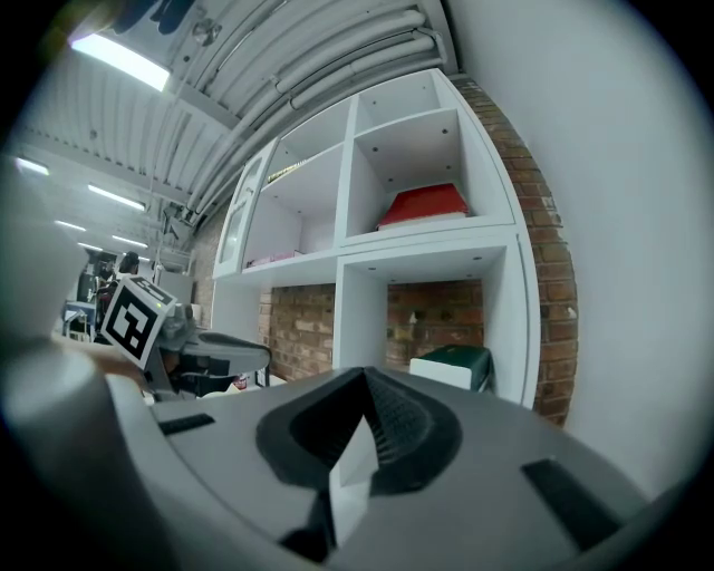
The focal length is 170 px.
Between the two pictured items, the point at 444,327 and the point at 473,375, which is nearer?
the point at 473,375

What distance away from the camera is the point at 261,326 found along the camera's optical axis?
91.0 centimetres

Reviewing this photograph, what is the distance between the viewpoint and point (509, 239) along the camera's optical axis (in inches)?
6.97

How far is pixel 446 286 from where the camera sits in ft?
1.602

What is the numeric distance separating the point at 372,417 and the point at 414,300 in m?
0.472

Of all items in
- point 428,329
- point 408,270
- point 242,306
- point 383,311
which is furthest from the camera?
point 242,306

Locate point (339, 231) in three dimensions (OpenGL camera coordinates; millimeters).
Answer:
(-40, 102, -313)

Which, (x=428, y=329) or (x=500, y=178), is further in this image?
(x=428, y=329)

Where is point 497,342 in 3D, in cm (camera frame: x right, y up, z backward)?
(23.5, -10.2, -23.6)

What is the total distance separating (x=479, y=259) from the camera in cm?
23.8

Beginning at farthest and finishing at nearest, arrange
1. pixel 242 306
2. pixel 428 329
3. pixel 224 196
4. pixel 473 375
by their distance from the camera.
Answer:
pixel 224 196, pixel 242 306, pixel 428 329, pixel 473 375

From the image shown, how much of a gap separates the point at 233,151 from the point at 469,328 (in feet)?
8.802

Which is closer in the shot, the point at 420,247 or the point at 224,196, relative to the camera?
the point at 420,247

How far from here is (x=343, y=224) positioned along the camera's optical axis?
1.021 ft

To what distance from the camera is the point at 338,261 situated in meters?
0.307

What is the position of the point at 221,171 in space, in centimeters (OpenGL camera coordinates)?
(-170.6, 138.8, -147.7)

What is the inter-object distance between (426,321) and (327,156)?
579 mm

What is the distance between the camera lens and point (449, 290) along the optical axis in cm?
48.3

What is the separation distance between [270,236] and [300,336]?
45.8 centimetres

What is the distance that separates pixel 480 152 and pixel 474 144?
0.112 feet

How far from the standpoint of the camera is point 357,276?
33.7cm

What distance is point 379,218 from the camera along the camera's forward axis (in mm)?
463

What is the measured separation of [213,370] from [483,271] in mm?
451
